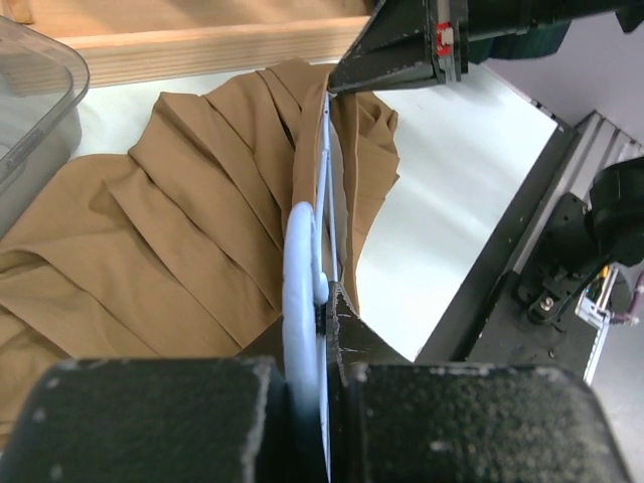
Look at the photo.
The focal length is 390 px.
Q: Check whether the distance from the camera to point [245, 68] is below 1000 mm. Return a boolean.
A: true
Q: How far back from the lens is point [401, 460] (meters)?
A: It's 0.030 m away.
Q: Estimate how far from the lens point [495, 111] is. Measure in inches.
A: I'd say 23.1 in.
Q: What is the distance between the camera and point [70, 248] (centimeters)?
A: Close to 31.6 cm.
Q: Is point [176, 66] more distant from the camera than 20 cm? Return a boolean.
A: true
